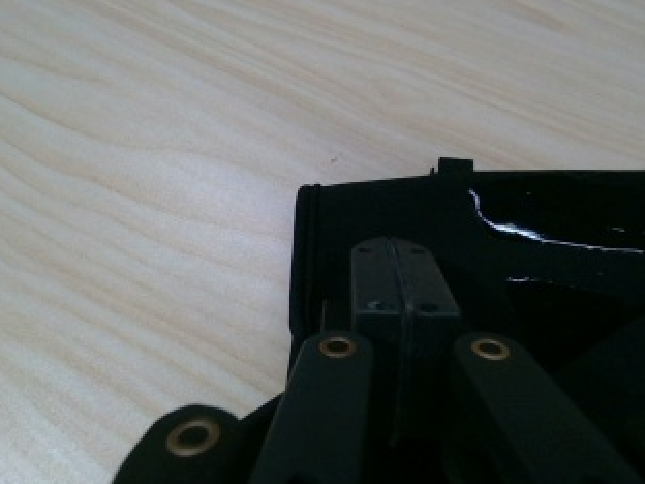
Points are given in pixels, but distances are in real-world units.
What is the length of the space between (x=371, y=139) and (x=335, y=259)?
0.175ft

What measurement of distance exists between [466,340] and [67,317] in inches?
4.31

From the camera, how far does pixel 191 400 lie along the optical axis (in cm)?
11.6

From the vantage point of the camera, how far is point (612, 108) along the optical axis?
0.143 meters

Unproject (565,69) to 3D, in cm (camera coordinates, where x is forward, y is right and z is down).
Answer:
(15.2, 8.4, -6.0)

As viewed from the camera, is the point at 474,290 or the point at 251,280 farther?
the point at 251,280

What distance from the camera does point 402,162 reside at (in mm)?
141

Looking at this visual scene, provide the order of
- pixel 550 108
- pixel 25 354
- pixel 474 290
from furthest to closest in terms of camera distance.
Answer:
pixel 550 108
pixel 25 354
pixel 474 290

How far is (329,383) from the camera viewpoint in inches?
2.45

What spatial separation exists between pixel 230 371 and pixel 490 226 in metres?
0.076

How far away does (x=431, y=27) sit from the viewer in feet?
0.538

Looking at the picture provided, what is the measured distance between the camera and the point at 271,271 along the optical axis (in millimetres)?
125

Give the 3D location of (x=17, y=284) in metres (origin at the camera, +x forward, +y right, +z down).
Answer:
(0.133, -0.088, 0.012)

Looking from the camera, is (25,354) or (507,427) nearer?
(507,427)

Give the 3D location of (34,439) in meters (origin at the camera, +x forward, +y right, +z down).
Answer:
(0.115, -0.072, 0.050)

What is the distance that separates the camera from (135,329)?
0.124 metres

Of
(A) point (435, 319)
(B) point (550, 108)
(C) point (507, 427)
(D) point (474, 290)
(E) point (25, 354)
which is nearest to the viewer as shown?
(C) point (507, 427)

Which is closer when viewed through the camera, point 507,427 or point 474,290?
point 507,427

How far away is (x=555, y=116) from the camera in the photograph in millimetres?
144

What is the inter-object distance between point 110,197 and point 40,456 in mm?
73

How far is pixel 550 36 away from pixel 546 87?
25 millimetres

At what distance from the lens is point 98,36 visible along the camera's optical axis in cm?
17.4

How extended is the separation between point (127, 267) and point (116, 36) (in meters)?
0.097
